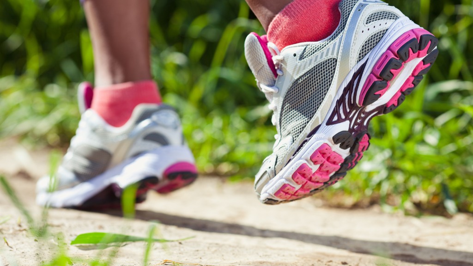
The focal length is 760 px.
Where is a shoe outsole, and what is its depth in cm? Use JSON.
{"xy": [357, 133], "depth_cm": 80.8}
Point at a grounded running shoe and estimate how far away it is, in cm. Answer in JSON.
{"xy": [120, 158], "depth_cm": 100.0}
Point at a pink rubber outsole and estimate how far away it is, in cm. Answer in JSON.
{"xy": [396, 72], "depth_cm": 76.5}
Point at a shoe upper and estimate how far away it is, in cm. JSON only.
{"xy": [116, 142], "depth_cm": 99.0}
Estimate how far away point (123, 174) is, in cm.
97.9
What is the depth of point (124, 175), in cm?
97.5
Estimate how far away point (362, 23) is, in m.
0.779
